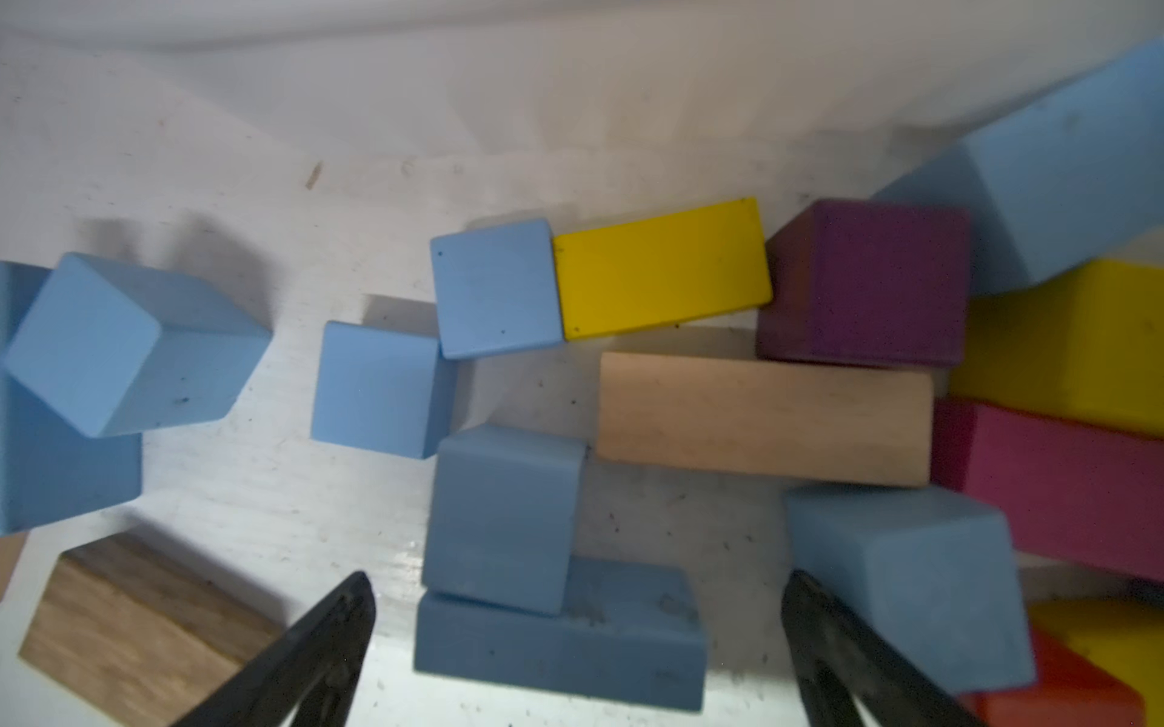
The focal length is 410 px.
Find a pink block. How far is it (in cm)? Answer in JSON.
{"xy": [1057, 492], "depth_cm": 8.7}
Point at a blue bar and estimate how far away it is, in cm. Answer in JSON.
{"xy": [560, 649], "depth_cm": 8.4}
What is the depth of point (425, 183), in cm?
11.6
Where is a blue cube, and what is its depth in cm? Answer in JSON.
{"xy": [503, 517], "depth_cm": 8.4}
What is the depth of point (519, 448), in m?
0.087
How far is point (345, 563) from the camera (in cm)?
11.7
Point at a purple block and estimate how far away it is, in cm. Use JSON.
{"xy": [862, 283], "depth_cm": 7.9}
